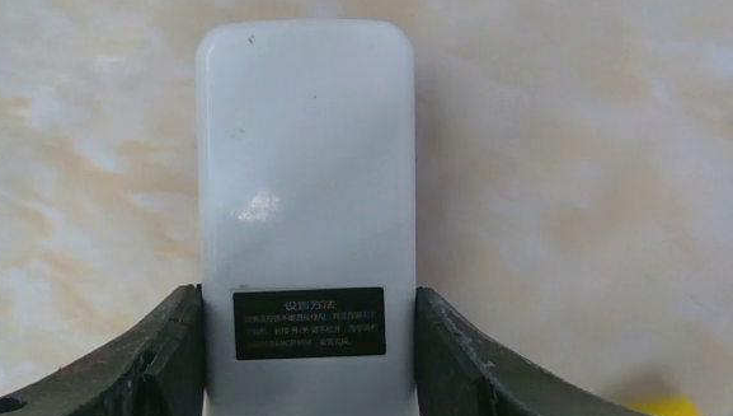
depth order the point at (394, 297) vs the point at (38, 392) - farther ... The point at (394, 297).
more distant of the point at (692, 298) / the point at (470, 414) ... The point at (692, 298).
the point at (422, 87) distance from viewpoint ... 17 cm.
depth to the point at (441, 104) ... 17 cm.
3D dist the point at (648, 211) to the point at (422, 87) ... 8 cm.
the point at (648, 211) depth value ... 17 cm.
